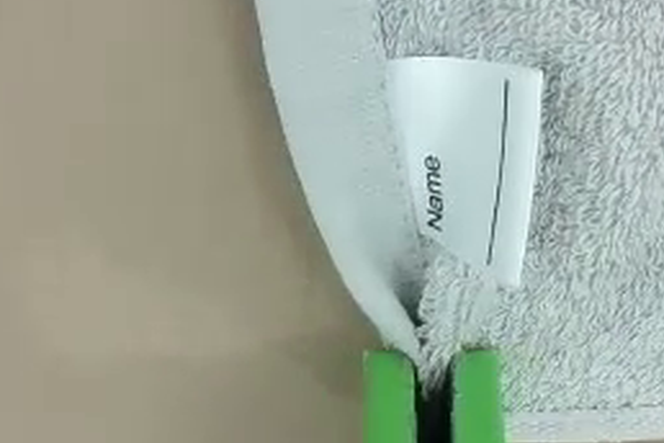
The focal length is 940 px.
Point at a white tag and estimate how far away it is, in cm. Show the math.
Location: (469, 166)
Endpoints: (455, 256), (466, 60)
Apparent span = √((466 - 455)² + (256 - 60)²) = 196 px
Actual span ≈ 3.2 cm
Distance from the camera = focal length × actual span / apparent span = 940 × 3.2 / 196 = 15.3 cm
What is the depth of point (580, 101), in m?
0.14
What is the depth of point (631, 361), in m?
0.16
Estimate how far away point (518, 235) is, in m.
0.15
